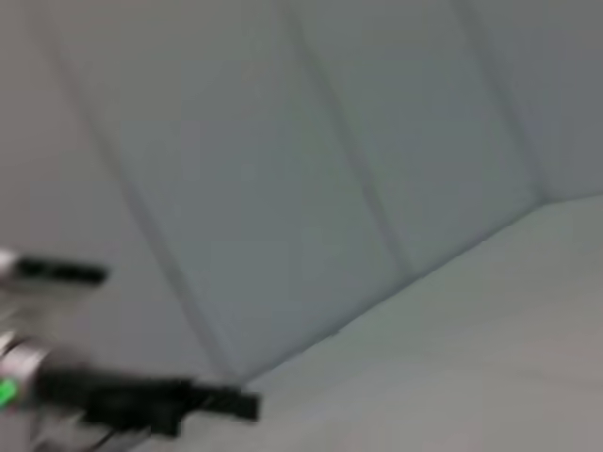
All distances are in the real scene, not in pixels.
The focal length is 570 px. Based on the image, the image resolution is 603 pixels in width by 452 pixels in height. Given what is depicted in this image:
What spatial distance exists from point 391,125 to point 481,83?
222 mm

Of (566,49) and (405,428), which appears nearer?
(405,428)

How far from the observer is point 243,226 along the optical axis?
0.986 meters

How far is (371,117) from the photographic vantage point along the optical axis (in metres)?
1.060

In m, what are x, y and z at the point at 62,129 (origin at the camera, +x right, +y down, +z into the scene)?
(-0.374, -0.150, 0.879)

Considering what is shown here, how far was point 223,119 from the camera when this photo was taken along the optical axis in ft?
3.165

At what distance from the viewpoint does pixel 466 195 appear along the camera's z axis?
3.740 feet

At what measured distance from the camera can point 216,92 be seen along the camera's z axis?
958mm

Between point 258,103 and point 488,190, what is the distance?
1.648 ft

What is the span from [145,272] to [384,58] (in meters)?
0.576

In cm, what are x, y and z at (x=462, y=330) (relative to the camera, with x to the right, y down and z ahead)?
(22.5, 15.2, 83.8)

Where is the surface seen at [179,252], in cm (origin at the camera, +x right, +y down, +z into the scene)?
(-21.4, 4.2, 95.1)

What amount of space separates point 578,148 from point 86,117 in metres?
0.870

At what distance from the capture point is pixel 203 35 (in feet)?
3.114

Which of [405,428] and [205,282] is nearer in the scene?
[405,428]

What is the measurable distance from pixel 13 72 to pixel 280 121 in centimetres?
41.6

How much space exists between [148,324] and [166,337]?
0.123 ft

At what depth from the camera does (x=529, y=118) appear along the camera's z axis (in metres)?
1.109

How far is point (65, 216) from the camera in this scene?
0.885 m

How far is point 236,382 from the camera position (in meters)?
0.996

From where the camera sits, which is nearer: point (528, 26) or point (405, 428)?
point (405, 428)
